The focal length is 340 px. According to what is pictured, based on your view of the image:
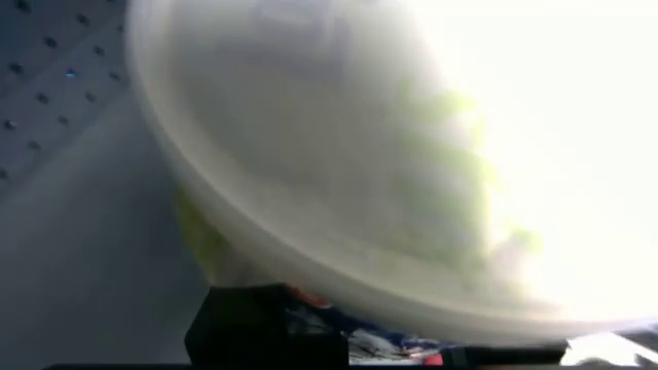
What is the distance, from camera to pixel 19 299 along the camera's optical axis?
20.0 centimetres

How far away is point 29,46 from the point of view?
0.199 m

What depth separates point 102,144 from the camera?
9.85 inches

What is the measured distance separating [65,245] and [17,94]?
0.317 feet

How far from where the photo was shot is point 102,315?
202mm

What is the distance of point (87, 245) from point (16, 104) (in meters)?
0.096

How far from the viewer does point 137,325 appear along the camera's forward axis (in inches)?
7.93

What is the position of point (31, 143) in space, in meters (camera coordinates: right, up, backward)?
(-0.196, 0.032, -0.222)

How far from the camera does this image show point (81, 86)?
0.784 feet

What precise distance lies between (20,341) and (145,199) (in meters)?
0.102

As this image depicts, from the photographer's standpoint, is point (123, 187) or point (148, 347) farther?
point (123, 187)

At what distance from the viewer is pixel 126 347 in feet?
0.642

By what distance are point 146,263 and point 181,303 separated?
0.117ft

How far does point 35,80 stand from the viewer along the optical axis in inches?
8.25

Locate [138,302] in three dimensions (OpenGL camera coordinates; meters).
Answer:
(-0.116, -0.068, -0.207)

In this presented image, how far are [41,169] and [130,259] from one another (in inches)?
3.73

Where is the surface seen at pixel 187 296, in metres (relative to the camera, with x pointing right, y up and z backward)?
(-0.088, -0.066, -0.212)

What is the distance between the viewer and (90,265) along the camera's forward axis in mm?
213

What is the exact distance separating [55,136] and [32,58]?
5.4cm

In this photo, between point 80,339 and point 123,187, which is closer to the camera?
point 80,339
